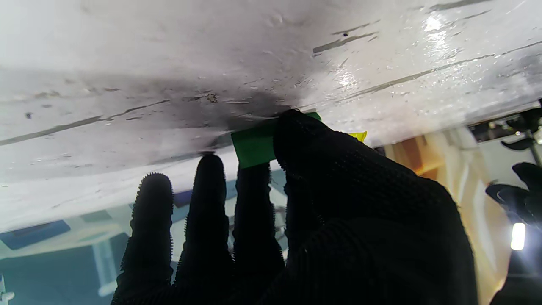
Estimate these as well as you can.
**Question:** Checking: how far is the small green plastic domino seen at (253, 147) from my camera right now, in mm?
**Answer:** Approximately 97mm.

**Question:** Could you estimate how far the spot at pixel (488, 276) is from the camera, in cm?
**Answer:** Approximately 139.5cm.

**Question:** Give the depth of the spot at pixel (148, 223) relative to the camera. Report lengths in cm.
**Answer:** Approximately 10.0cm.

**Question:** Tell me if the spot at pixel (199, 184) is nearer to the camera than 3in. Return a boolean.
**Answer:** False

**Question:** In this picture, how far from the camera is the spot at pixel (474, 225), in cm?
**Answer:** Approximately 151.9cm.

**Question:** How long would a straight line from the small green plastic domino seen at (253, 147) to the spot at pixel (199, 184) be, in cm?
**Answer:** Approximately 3.2cm.

